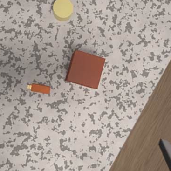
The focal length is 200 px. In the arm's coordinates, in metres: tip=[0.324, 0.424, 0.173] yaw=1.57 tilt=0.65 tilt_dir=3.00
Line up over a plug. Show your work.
Plug: at (39, 88)
Where the gripper would land if lowered straight down: (56, 101)
Offset right in the image: about -0.030 m
Offset up in the image: about 0.025 m
Image right, in the arm's axes = (cos(yaw), sin(yaw)) = (cos(1.57), sin(1.57)) = (0.001, 1.000)
Image up, in the arm's axes = (-sin(yaw), cos(yaw)) = (-1.000, 0.001)
Move = offset right * image right + offset up * image up = -0.030 * (0.001, 1.000) + 0.025 * (-1.000, 0.001) = (-0.025, -0.030) m
Target = tip + move = (0.324, 0.424) + (-0.025, -0.030) = (0.299, 0.394) m
Length of the move = sqrt((-0.025)^2 + (-0.030)^2) = 0.039 m
Lined up before the move (within 0.02 m)? 0.039 >= 0.02, so no
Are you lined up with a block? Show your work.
Block: at (85, 69)
Where the gripper would land if lowered straight down: (56, 101)
Offset right in the image: about 0.043 m
Offset up in the image: about 0.054 m
Image right, in the arm's axes = (cos(yaw), sin(yaw)) = (cos(1.57), sin(1.57)) = (0.001, 1.000)
Image up, in the arm's axes = (-sin(yaw), cos(yaw)) = (-1.000, 0.001)
Move = offset right * image right + offset up * image up = 0.043 * (0.001, 1.000) + 0.054 * (-1.000, 0.001) = (-0.054, 0.043) m
Target = tip + move = (0.324, 0.424) + (-0.054, 0.043) = (0.270, 0.467) m
Length of the move = sqrt((-0.054)^2 + 0.043^2) = 0.069 m
Lined up (within 0.02 m)? 0.069 >= 0.02, so no
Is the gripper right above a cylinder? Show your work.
Cylinder: at (62, 9)
Where the gripper would land if lowered straight down: (56, 101)
Offset right in the image: about 0.011 m
Offset up in the image: about 0.159 m
Image right, in the arm's axes = (cos(yaw), sin(yaw)) = (cos(1.57), sin(1.57)) = (0.001, 1.000)
Image up, in the arm's axes = (-sin(yaw), cos(yaw)) = (-1.000, 0.001)
Move = offset right * image right + offset up * image up = 0.011 * (0.001, 1.000) + 0.159 * (-1.000, 0.001) = (-0.159, 0.011) m
Target = tip + move = (0.324, 0.424) + (-0.159, 0.011) = (0.165, 0.435) m
Length of the move = sqrt((-0.159)^2 + 0.011^2) = 0.159 m
Lined up (within 0.02 m)? 0.159 >= 0.02, so no
